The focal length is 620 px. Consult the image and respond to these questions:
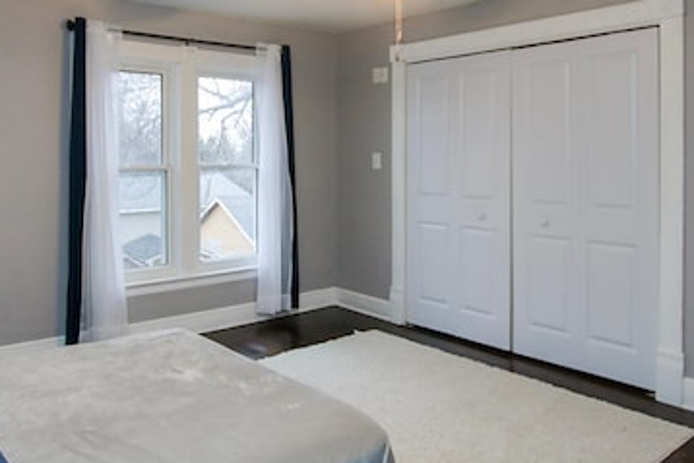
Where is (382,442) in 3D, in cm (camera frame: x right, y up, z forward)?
(10, -65, 201)

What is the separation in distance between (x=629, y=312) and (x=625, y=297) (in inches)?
3.5

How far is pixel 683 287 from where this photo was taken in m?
3.52

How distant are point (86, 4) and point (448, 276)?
10.5 ft

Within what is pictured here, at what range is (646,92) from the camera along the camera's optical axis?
11.7 ft

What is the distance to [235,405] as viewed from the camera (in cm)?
206

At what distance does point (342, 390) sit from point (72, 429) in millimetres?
1984

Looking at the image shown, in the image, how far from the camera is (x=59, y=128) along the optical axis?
12.7 feet

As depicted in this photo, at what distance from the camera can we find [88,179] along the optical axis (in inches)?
154

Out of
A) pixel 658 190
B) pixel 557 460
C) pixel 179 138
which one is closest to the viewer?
pixel 557 460

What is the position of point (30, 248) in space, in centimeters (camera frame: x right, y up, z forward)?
(-204, -11, 383)

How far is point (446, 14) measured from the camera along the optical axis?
445 centimetres

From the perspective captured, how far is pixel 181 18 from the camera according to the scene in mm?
4348

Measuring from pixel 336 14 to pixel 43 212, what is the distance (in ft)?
8.31

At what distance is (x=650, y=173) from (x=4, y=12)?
3.95 meters

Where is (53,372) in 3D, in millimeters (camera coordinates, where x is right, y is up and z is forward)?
(-1112, -530, 2295)

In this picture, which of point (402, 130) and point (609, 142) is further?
point (402, 130)

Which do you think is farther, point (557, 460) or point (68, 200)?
point (68, 200)

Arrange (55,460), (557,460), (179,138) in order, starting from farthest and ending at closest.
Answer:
(179,138), (557,460), (55,460)

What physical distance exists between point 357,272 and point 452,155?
4.69ft

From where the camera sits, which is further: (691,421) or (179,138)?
(179,138)

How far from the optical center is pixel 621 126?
12.1 feet

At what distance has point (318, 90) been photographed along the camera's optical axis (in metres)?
5.29
